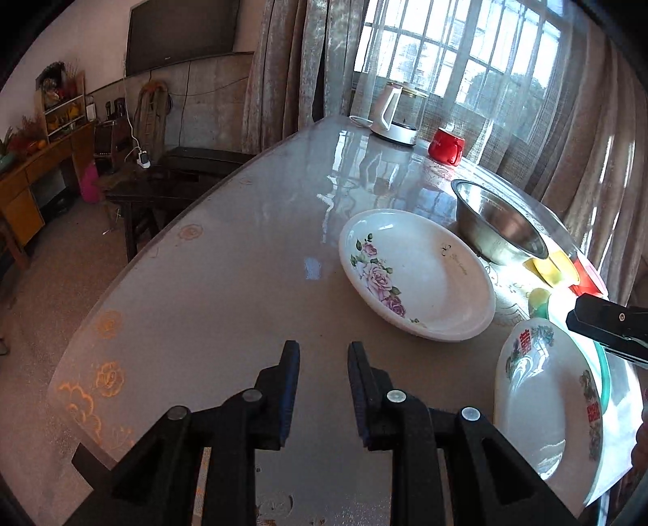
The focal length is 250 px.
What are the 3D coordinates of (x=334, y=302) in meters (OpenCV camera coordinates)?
(0.010, 0.015, 0.193)

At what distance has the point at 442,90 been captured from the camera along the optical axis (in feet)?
2.487

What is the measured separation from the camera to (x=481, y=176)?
1.906ft

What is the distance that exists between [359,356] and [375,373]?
0.013m

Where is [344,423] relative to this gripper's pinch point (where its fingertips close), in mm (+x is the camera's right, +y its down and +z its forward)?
(14, 50, 2)

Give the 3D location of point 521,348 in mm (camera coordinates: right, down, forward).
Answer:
(164, 54, 150)

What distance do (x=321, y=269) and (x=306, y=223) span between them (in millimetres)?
67

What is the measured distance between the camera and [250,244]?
22.1cm

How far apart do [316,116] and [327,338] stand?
3.407 feet

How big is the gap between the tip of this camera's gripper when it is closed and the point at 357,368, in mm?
36

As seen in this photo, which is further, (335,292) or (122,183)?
(122,183)

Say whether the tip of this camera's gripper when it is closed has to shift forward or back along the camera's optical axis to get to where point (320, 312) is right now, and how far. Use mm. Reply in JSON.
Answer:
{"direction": "forward", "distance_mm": 54}

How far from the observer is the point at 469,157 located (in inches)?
34.16

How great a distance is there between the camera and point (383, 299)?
0.632ft

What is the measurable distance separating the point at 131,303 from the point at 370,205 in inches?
11.25

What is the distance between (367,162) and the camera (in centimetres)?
41.5

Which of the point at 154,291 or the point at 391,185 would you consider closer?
the point at 154,291

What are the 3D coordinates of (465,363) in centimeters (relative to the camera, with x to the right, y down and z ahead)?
(11.7, 6.5, 17.1)

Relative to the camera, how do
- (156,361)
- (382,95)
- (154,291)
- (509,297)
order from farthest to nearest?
(382,95), (509,297), (154,291), (156,361)

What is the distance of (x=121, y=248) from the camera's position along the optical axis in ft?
3.778

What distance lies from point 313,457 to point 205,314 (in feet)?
0.397

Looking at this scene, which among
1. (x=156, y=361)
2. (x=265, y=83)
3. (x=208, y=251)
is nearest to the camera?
(x=156, y=361)

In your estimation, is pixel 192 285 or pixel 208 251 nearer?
pixel 192 285

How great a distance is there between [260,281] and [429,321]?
0.464 feet

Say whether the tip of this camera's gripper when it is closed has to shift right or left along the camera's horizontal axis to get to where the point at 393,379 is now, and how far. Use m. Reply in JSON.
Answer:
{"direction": "right", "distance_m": 0.049}

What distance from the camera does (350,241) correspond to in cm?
21.2

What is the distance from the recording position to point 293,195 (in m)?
0.290
